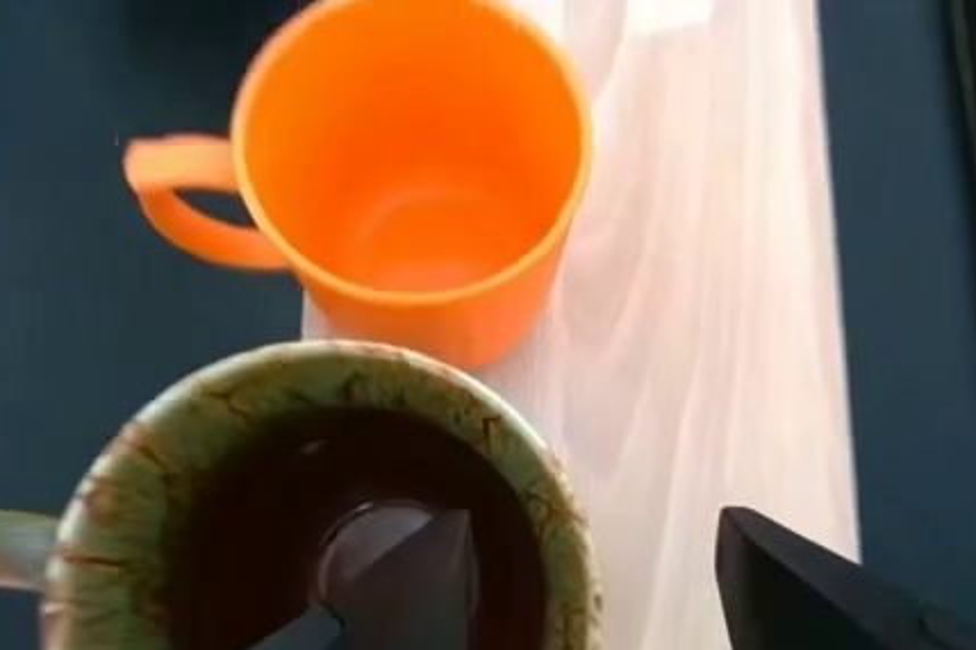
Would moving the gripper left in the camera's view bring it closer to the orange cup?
yes
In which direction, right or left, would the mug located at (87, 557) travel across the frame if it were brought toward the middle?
right
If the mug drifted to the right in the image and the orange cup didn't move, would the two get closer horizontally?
yes
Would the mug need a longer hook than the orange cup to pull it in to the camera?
no
